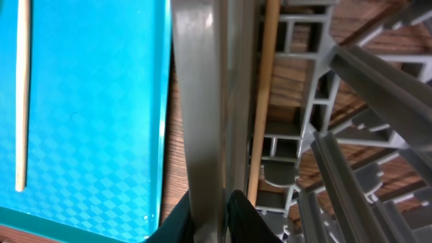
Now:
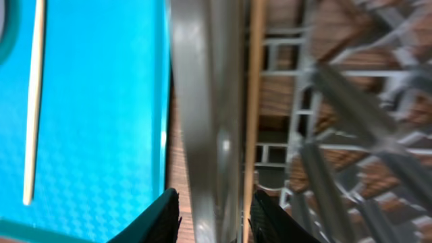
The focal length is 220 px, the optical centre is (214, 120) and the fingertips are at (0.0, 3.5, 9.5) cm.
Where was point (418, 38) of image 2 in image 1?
out of view
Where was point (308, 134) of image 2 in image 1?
[324, 127]
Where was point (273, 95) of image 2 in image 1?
[285, 82]
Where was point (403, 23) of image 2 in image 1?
out of view
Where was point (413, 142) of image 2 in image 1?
out of view
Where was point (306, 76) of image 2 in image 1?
[326, 61]
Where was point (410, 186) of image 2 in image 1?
out of view
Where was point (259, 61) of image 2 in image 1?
[274, 40]
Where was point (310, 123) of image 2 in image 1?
[327, 114]
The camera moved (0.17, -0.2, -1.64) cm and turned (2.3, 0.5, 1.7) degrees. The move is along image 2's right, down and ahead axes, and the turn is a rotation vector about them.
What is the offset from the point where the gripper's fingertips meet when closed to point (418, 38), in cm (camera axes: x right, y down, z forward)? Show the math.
Same point in image 1: out of view, so can't triangulate
Depth by eye ≈ 12.4 cm
Right of the camera = (x − centre x) × depth ÷ focal length = (418 − 214) × 12.4 ÷ 220 = 11.5 cm
Down from the camera = (y − centre y) × depth ÷ focal length = (38 − 120) × 12.4 ÷ 220 = -4.6 cm
Offset = (right, down, depth) − fingertips = (11.5, -4.6, 12.4) − (0.0, 3.5, 9.5) = (11.5, -8.1, 2.9) cm
Is that point where the fingertips would close? no
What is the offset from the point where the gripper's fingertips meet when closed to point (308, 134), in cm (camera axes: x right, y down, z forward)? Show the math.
Same point in image 1: (324, 127)
Lens distortion: small
With the camera's turn undone = (324, 127) rotated by (-2.3, -0.5, -1.7) degrees = (322, 133)
Parallax in x = 322 − 308 = 14 px
Pixels from centre = 322 − 214 = 108 px
Depth = (focal length × move right − pixels from centre × move ahead) ÷ parallax = (220 × 0.17 − 108 × (-1.64)) ÷ 14 = (37.4 − (-177.12)) ÷ 14 = 214.52 ÷ 14 = 15.3 cm
Right of the camera = (x − centre x) × depth ÷ focal length = (308 − 214) × 15.3 ÷ 220 = 6.5 cm
Down from the camera = (y − centre y) × depth ÷ focal length = (134 − 120) × 15.3 ÷ 220 = 1.0 cm
Offset = (right, down, depth) − fingertips = (6.5, 1.0, 15.3) − (0.0, 3.5, 9.5) = (6.5, -2.5, 5.8) cm
Is that point where the fingertips would close? no
